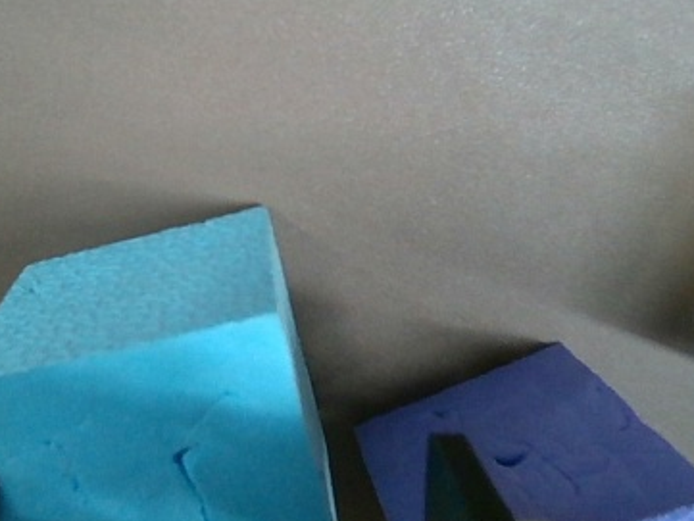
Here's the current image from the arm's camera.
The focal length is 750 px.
[request] I need to know which of the light blue block near column 154, row 458 and the loose purple block near column 558, row 471 is closer to the gripper fingertips.
[reply] The light blue block
